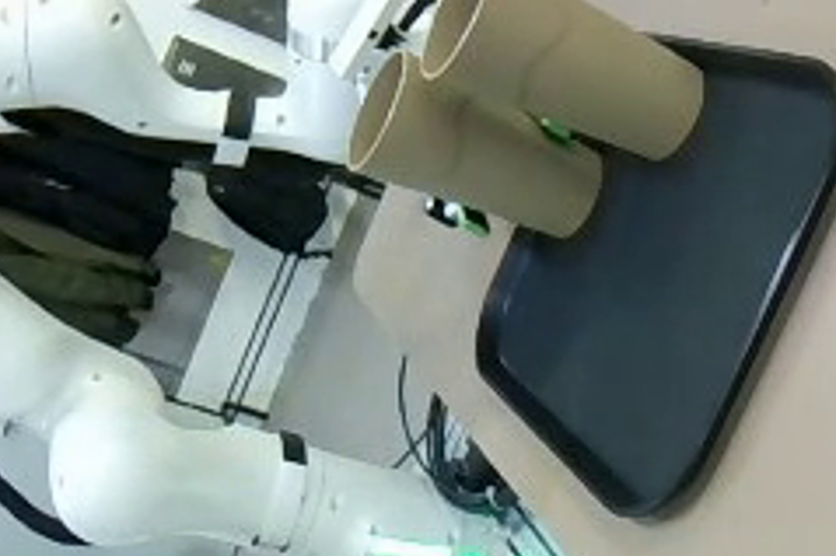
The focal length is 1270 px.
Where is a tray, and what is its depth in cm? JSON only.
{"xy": [624, 330], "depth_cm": 75.2}
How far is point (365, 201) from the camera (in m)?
4.61
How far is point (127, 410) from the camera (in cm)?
105.8
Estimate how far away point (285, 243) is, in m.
4.39
